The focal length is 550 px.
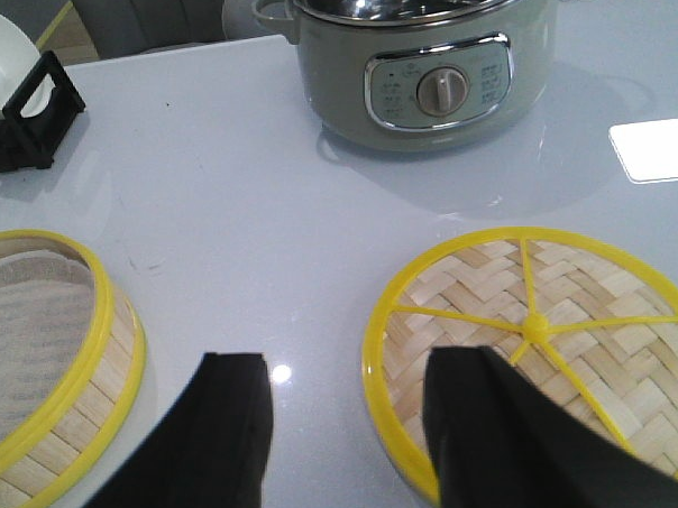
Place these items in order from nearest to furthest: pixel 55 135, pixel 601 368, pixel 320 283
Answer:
pixel 601 368, pixel 320 283, pixel 55 135

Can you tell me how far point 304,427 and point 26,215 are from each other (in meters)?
0.389

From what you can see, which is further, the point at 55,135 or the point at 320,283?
the point at 55,135

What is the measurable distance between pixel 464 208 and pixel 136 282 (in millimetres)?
292

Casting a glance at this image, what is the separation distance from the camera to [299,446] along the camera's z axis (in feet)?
1.192

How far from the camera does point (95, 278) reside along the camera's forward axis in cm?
39.8

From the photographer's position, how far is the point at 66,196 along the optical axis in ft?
1.894

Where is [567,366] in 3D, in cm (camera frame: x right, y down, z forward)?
(13.4, 6.6, 32.9)

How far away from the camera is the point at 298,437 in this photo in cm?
36.7

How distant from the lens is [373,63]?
0.443m

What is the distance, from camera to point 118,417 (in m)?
0.386

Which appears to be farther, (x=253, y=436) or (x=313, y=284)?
(x=313, y=284)

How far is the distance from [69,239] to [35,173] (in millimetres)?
237

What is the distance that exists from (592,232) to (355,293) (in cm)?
19.4

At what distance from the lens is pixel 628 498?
0.212ft

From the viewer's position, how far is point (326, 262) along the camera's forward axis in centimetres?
46.4

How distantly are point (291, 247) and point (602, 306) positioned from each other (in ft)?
0.808

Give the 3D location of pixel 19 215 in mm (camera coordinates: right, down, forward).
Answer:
(-328, -39, 569)

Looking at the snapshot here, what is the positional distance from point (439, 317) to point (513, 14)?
9.71 inches

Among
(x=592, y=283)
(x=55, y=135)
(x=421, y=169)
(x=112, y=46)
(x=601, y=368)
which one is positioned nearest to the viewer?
(x=601, y=368)

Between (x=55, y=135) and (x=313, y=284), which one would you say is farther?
(x=55, y=135)

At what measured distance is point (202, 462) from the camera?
7.7cm

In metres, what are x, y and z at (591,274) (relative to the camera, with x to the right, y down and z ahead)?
(0.172, 0.014, 0.382)
